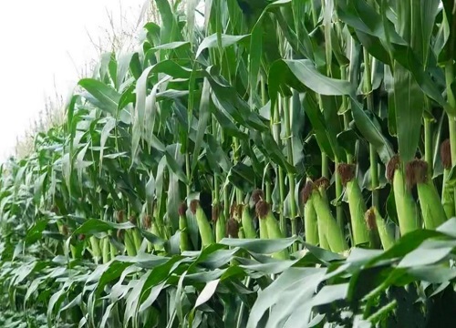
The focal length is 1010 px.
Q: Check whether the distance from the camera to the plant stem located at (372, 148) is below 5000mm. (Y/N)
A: Y
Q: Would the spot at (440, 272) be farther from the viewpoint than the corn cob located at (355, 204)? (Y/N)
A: N
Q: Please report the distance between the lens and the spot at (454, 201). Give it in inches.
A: Roughly 112.9in
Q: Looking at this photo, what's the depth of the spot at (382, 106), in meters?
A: Roughly 3.361m
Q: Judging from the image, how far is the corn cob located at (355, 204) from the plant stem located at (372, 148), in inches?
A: Roughly 7.2in
